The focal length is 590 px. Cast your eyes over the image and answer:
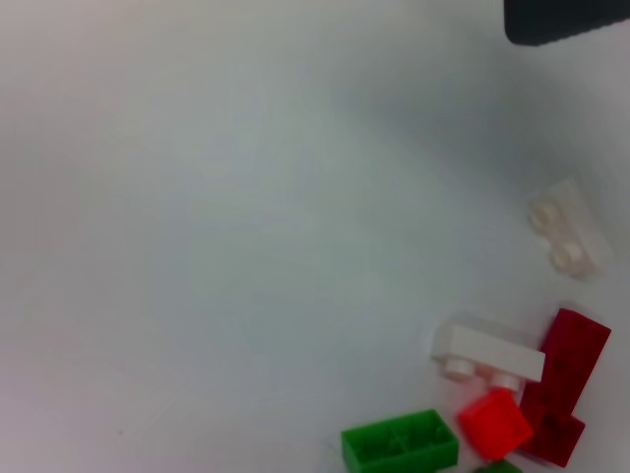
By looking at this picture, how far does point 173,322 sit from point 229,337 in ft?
0.06

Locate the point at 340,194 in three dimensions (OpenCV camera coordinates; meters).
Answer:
(0.007, -0.016, 0.203)

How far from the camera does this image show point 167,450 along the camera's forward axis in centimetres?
17.1

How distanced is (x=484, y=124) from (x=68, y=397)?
0.547 ft

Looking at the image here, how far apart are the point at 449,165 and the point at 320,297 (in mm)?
69

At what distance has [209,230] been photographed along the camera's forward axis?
0.19 m

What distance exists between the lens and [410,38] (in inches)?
8.87

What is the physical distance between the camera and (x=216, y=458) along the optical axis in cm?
17.3

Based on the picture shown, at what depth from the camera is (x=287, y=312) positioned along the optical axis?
189mm

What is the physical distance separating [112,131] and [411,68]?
0.11 metres

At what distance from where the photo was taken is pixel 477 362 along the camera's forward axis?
7.36 inches

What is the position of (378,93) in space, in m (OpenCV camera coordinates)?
(0.021, -0.053, 0.216)

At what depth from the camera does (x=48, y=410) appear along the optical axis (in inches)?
6.57

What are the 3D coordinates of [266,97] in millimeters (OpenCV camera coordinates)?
(-19, -49, 206)

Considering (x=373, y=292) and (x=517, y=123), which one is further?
(x=517, y=123)

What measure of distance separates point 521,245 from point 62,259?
0.15 meters

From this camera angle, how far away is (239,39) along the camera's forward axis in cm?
21.0

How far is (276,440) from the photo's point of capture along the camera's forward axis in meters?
0.18

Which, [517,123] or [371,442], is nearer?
[371,442]

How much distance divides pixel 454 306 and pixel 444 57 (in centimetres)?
9.5

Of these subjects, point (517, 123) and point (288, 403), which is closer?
point (288, 403)
